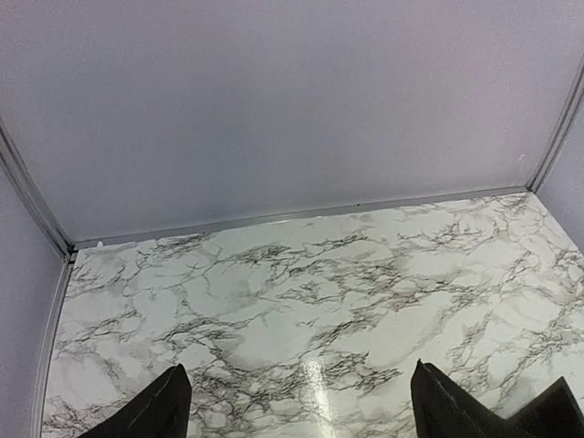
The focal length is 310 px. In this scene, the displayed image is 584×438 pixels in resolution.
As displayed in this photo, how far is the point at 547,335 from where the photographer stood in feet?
1.28

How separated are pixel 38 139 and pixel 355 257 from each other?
593 mm

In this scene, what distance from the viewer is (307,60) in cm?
40.4

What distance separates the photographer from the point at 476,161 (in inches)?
23.59

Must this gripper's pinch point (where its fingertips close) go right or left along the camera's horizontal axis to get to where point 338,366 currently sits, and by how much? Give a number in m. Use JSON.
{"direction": "right", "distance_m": 0.054}

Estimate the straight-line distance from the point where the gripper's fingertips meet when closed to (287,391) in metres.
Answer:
0.32

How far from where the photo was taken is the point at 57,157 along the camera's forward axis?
1.365 feet

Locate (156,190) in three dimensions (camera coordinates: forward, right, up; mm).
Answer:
(512, -254, 62)

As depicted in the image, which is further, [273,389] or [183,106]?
[183,106]

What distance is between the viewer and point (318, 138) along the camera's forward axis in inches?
19.80

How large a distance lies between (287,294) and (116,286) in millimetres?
304

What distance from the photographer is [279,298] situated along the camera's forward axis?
46.6cm

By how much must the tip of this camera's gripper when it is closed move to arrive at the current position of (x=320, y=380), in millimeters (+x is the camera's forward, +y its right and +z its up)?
(283, 30, -154)

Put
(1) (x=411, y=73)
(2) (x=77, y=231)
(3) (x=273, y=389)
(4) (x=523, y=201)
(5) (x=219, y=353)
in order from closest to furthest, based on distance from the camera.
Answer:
(3) (x=273, y=389), (5) (x=219, y=353), (1) (x=411, y=73), (2) (x=77, y=231), (4) (x=523, y=201)

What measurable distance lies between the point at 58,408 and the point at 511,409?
0.67 m

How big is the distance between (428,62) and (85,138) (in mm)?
576

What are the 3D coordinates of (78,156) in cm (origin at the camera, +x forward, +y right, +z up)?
(42.7, -37.5, 11.7)

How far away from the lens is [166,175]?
496 mm

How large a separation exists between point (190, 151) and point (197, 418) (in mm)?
401

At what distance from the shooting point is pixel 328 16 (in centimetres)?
36.1

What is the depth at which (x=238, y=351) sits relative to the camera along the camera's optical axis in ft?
1.33

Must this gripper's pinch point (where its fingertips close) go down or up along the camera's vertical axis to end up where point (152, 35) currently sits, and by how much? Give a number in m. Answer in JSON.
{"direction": "up", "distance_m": 0.310}

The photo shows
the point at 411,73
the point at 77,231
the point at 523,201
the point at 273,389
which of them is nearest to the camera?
the point at 273,389

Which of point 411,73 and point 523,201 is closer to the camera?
point 411,73

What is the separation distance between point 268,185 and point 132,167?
0.24 meters

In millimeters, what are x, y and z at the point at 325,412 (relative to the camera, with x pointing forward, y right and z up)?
(344, 35, -240)

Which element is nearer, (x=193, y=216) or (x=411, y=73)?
(x=411, y=73)
